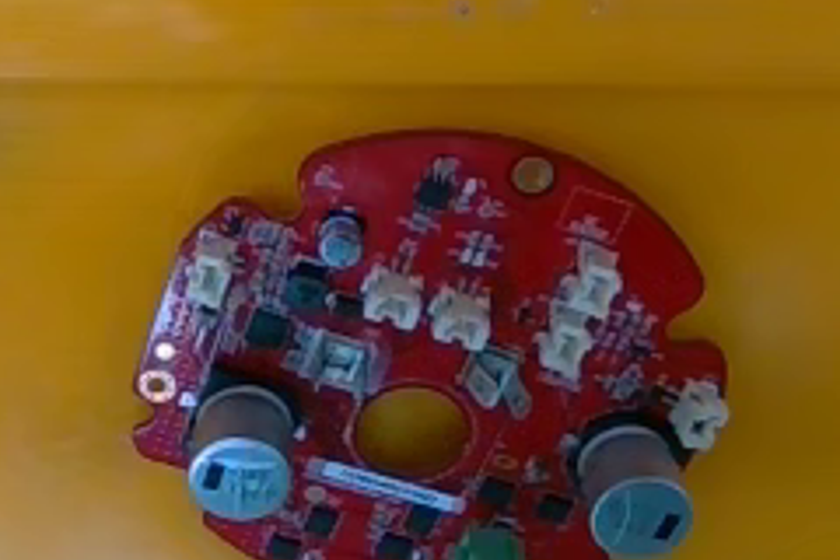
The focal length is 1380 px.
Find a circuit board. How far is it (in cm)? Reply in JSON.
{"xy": [537, 302], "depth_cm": 21.4}
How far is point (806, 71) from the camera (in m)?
0.150
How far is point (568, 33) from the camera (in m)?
0.147
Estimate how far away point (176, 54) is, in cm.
14.7
